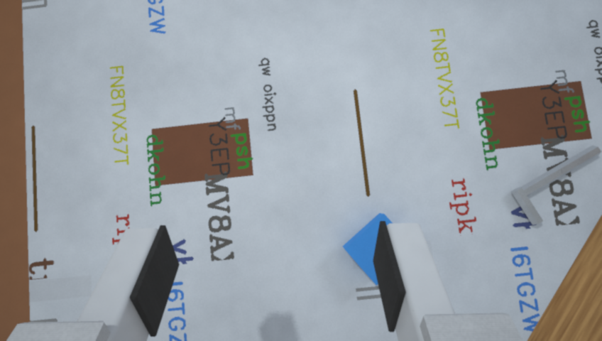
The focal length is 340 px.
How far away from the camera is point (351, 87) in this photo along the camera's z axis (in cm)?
23.4

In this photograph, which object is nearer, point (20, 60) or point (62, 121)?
point (62, 121)

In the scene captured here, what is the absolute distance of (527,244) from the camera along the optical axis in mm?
220

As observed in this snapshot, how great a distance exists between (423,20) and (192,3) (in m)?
0.16

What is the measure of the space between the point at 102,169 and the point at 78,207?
1.18 inches

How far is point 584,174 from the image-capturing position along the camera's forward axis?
0.22 m

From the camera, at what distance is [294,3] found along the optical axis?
0.790ft

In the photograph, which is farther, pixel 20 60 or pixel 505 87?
pixel 20 60

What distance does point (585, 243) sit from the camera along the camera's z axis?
0.717 ft

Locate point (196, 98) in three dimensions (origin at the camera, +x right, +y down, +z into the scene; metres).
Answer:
(-0.071, -0.049, 0.236)

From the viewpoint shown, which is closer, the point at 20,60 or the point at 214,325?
the point at 214,325

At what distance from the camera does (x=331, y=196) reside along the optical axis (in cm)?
22.7

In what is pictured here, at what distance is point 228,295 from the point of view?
0.22m

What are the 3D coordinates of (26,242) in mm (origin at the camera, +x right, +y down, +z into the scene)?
(-859, 226, 1079)

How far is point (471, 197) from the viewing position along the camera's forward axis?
224 millimetres

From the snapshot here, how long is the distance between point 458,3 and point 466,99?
67mm

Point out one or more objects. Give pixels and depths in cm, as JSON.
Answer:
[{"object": "block", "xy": [366, 246], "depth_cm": 20.8}, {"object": "hex key", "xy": [549, 178], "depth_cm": 21.7}]

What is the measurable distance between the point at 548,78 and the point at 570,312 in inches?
5.92
